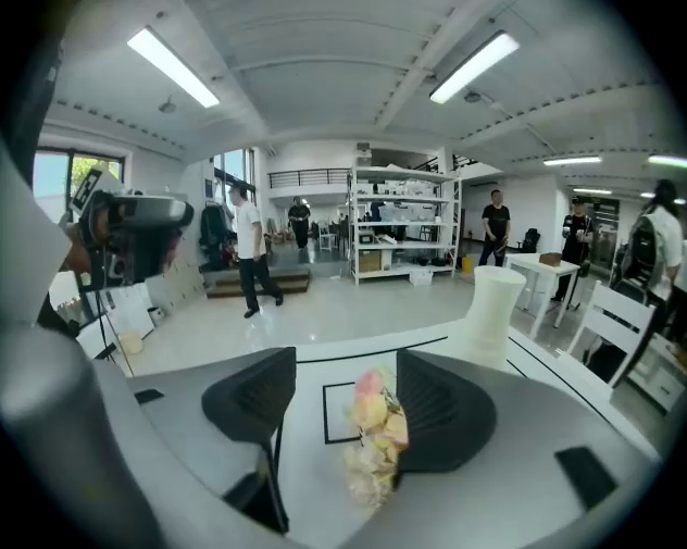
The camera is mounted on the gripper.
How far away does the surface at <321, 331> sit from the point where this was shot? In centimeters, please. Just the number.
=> 161.1
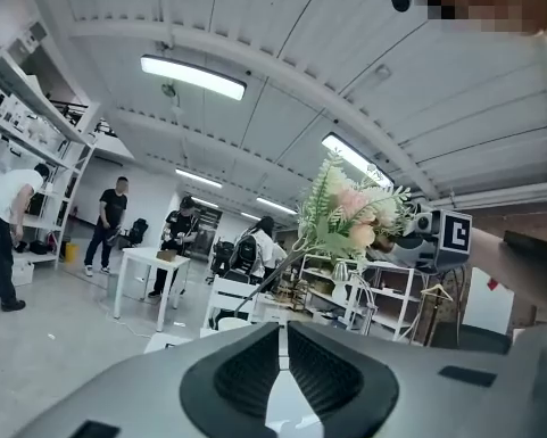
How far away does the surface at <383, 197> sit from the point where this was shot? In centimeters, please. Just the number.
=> 20.5
